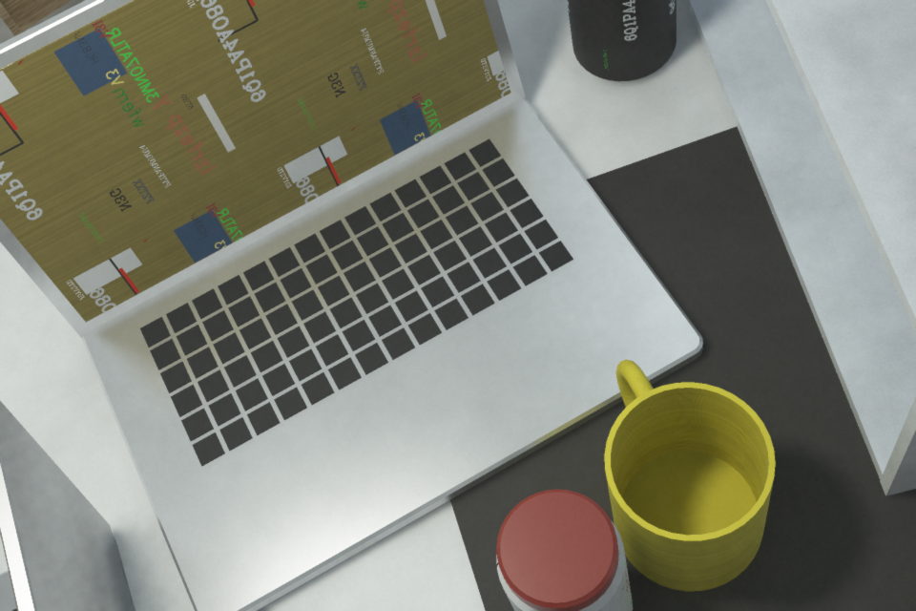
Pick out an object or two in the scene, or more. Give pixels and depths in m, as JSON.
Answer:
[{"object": "jar", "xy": [562, 556], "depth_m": 0.562}]

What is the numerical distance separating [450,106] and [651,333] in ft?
0.677

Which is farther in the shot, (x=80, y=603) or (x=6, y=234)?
(x=6, y=234)

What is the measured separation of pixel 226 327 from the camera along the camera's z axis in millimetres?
781

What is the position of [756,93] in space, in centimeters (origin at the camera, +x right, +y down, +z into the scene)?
(19.7, -14.0, 80.2)

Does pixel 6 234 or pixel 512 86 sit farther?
pixel 512 86

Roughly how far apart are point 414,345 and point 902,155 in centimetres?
31.0

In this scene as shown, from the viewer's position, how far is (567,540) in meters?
0.565

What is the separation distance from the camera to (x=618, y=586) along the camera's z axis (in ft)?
1.878

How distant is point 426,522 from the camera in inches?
28.12

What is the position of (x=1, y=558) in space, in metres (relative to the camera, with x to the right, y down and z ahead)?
(-0.282, 0.156, 0.749)

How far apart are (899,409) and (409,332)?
0.292m

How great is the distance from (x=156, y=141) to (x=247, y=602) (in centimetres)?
27.7

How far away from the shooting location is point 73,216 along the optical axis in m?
0.735

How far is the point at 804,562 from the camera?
666mm

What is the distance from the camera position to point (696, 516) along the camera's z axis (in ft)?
2.243

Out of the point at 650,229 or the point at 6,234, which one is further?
the point at 650,229

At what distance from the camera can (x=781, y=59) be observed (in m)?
0.811
